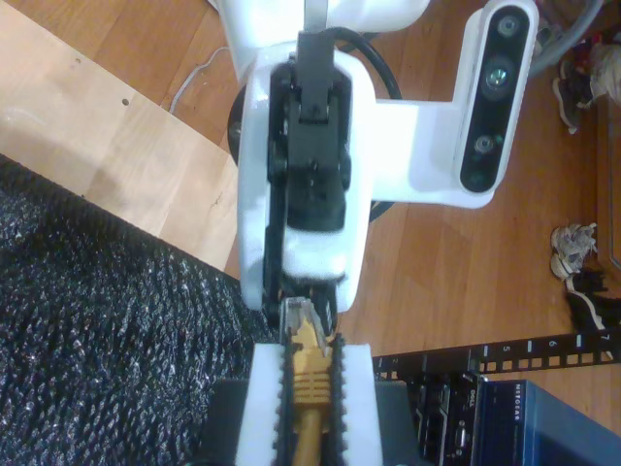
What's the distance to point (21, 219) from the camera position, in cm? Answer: 46.7 centimetres.
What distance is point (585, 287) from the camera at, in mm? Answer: 2368 millimetres.
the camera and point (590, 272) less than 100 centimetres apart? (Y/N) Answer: N.
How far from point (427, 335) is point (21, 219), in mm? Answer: 1401 millimetres.
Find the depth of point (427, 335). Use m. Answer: 1.717 metres.
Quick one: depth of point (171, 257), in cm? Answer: 54.5 centimetres.
